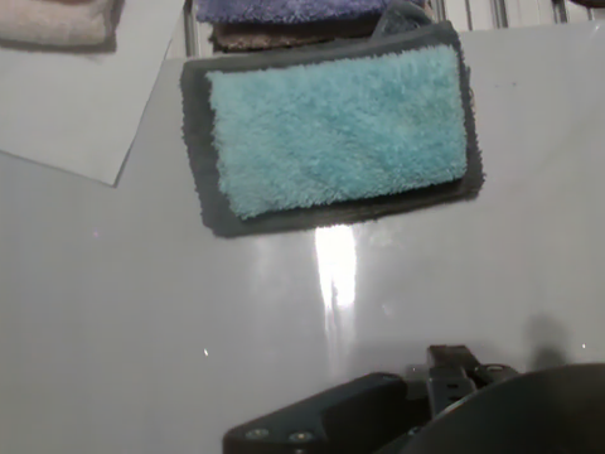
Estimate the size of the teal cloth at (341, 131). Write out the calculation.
Actual size ≈ 14.4 cm
Edges: (216, 146), (462, 118)
Size in the image = √((462 − 216)² + (146 − 118)²) = 248 px
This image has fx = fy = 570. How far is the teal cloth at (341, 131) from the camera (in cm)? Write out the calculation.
Depth = focal length × actual size ÷ size in the image = 570 × 14.4 ÷ 248 = 33.1 cm
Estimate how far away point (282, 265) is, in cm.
40.2
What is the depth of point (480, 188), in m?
0.38
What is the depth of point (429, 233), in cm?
40.6
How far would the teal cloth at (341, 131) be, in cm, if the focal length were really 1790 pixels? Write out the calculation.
Depth = focal length × actual size ÷ size in the image = 1790 × 14.4 ÷ 248 = 103.9 cm
